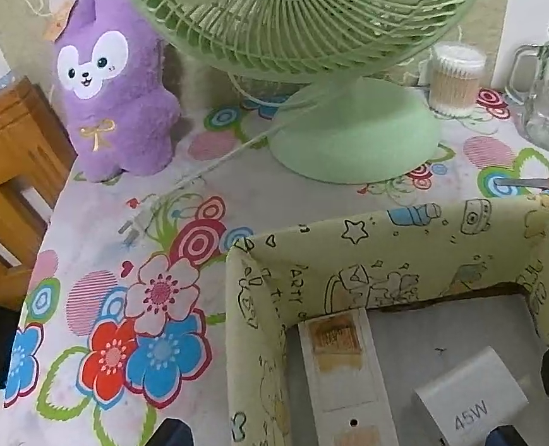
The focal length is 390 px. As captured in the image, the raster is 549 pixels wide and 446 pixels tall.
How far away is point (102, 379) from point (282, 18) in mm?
287

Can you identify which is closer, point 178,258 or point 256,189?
point 178,258

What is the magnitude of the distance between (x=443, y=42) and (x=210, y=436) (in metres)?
0.460

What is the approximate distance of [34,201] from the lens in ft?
1.868

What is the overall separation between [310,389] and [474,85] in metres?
0.360

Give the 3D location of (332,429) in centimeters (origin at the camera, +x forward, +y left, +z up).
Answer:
(19.2, -3.1, -11.4)

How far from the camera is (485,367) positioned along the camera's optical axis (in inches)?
7.38

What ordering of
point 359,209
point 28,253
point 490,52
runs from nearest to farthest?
point 359,209 → point 490,52 → point 28,253

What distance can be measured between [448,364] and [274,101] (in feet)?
1.140

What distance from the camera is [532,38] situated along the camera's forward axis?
0.385 metres

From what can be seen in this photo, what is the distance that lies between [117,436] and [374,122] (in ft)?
1.175

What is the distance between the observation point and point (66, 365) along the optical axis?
29.0 centimetres

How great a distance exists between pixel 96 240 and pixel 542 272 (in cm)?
39.5

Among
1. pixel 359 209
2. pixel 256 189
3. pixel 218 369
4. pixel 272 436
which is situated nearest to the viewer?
pixel 272 436

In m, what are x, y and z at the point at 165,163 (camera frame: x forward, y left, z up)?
(0.424, 0.123, 0.070)

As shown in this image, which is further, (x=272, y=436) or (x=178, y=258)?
(x=178, y=258)

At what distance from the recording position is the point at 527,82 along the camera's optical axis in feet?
1.157

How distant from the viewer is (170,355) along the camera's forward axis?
276mm

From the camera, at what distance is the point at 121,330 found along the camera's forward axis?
30.0 cm

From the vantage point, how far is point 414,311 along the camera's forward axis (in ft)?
0.825

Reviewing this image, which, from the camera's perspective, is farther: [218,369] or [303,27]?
[218,369]

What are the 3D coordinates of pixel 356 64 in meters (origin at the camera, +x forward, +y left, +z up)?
(0.258, -0.053, 0.116)

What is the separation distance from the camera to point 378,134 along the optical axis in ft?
1.195
